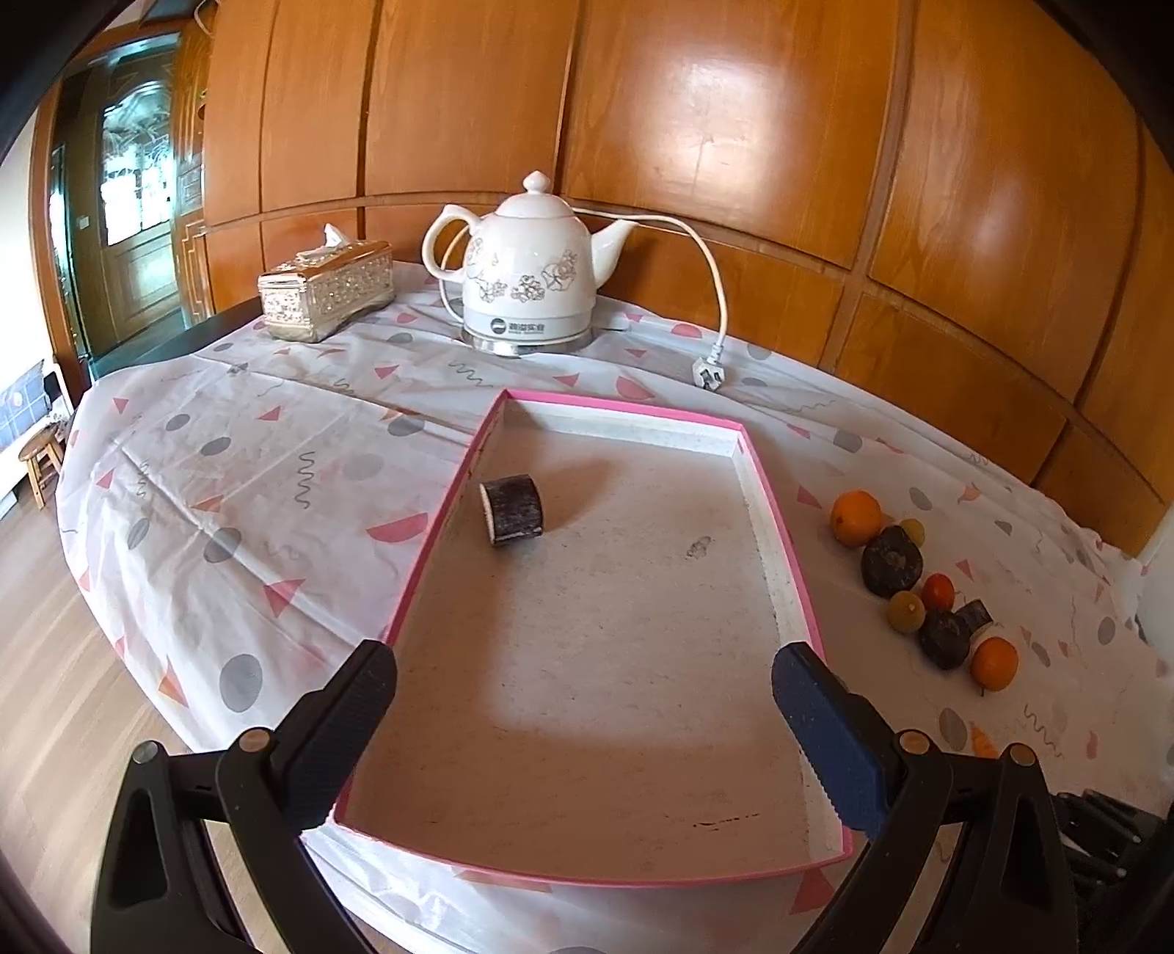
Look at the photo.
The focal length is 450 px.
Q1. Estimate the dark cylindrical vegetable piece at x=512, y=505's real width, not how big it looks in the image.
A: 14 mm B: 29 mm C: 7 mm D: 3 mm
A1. B

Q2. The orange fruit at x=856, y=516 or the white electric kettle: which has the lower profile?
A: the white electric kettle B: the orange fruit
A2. B

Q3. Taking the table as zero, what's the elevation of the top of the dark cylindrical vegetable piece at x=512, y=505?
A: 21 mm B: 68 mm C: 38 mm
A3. C

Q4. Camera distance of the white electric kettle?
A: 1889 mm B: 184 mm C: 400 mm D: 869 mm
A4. C

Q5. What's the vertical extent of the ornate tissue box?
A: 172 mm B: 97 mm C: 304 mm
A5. B

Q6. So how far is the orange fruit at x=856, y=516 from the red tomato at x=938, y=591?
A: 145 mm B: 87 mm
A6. B

